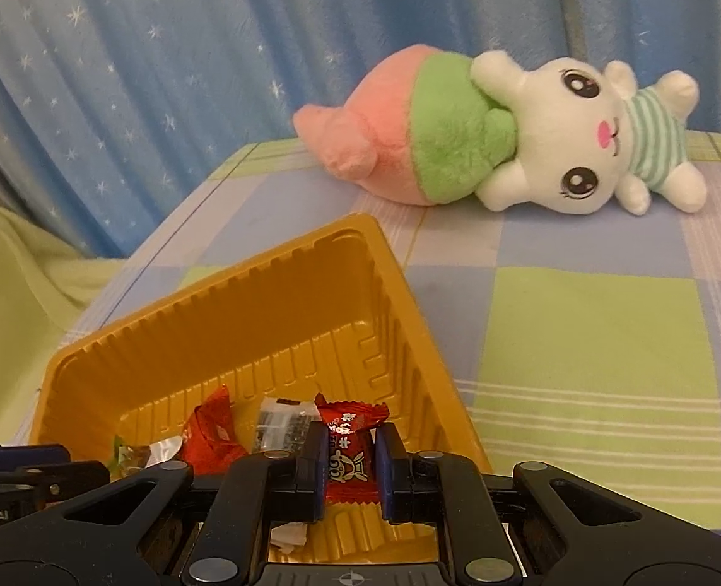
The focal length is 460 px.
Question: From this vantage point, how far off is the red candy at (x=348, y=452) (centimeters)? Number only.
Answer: 13

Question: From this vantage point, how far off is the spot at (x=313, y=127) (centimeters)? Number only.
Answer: 46

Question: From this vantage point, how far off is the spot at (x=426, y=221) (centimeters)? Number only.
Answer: 40

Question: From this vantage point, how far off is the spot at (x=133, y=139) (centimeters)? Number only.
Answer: 78

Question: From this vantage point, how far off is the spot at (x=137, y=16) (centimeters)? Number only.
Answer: 60

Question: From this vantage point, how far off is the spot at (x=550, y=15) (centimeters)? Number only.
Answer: 41

